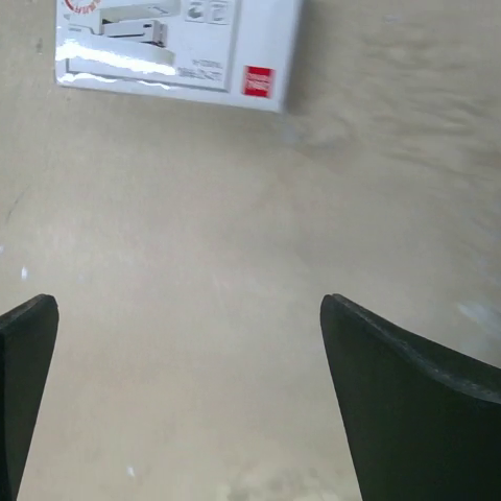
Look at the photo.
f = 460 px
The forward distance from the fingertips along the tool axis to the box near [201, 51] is 125 mm.
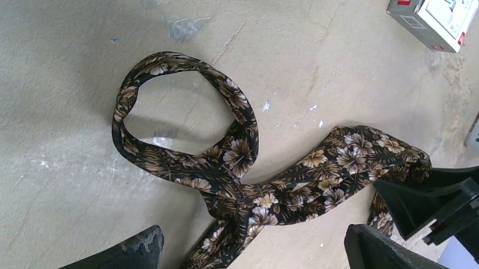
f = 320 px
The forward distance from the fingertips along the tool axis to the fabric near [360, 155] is 141 mm.
